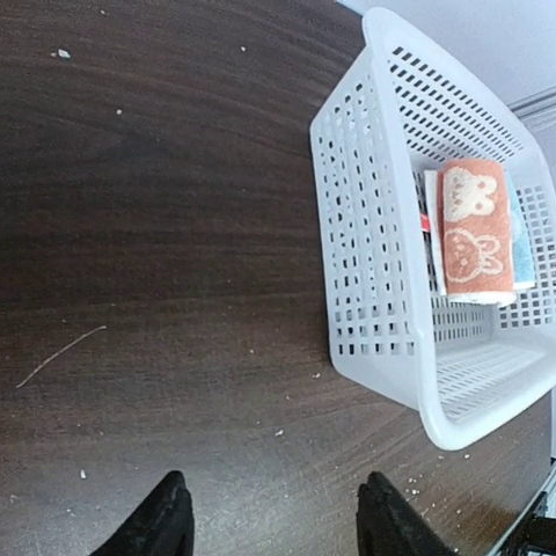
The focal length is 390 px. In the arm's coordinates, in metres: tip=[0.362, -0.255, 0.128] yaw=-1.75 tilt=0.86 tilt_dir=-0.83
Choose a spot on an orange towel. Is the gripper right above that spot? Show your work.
Orange towel: at (476, 222)
Spot straight below the gripper: (145, 431)
Offset right in the picture ≈ 0.263 m
Offset up in the picture ≈ 0.162 m
Picture right, in the arm's axes = (cos(yaw), sin(yaw)) = (cos(-1.75), sin(-1.75)) = (-0.178, -0.984)
Picture up, in the arm's axes = (-sin(yaw), cos(yaw)) = (0.984, -0.178)
Move = offset right · picture right + offset up · picture up = 0.263 · (-0.178, -0.984) + 0.162 · (0.984, -0.178) = (0.113, -0.288) m
Target = tip + move = (0.362, -0.255) + (0.113, -0.288) = (0.475, -0.543) m
Distance to move = √(0.113² + (-0.288)²) = 0.309 m
Lined up (within 0.02 m)? 0.309 ≥ 0.02, so no
